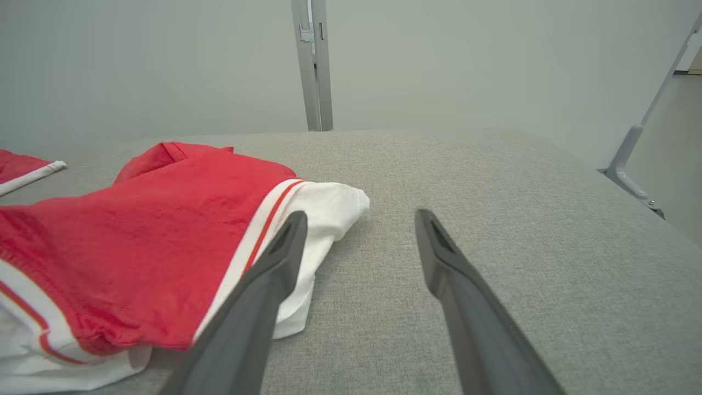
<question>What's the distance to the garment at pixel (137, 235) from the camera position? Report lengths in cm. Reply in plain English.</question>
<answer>The range from the camera to the garment at pixel (137, 235) is 16.6 cm.</answer>
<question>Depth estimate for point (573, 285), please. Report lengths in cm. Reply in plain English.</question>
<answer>Point (573, 285) sits 20.3 cm from the camera.</answer>
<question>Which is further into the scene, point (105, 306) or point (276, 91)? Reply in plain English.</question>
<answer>Between point (276, 91) and point (105, 306), the one that lies farther from the camera is point (276, 91).</answer>
